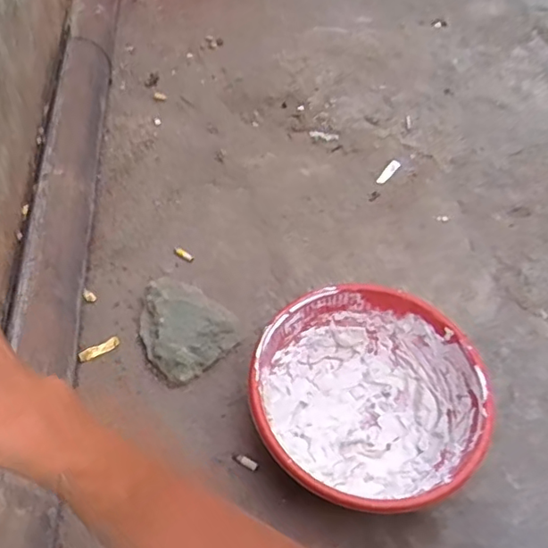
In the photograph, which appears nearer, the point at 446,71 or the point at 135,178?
the point at 135,178

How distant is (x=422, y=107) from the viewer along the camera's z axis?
110.7cm

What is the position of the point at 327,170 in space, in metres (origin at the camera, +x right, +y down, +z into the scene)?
(0.087, -0.168, 0.990)

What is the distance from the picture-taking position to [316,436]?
69.1cm

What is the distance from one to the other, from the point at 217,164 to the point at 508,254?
0.474 metres

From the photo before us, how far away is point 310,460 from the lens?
0.670 m

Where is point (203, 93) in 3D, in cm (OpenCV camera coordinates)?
(-12.9, -32.5, 108.5)

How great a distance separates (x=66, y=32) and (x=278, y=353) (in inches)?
27.27

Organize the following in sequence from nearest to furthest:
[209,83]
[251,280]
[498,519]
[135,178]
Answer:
[498,519]
[251,280]
[135,178]
[209,83]

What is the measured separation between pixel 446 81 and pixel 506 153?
0.217 m

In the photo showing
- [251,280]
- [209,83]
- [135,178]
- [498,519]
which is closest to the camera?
[498,519]

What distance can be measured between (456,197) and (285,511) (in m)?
0.576

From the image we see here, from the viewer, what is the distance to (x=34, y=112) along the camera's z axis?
0.854 meters

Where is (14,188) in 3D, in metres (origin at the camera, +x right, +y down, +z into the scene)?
(-0.335, -0.110, 0.756)

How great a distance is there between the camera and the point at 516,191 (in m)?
0.998

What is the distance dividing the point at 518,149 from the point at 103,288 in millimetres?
722

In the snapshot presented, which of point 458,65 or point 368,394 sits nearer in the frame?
point 368,394

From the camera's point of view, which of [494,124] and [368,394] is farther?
[494,124]

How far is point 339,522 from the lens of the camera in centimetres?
65.1

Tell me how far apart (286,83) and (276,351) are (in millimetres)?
610

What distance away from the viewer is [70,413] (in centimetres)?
26.1

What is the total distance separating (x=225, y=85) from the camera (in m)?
1.112

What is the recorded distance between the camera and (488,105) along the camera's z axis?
1144 millimetres
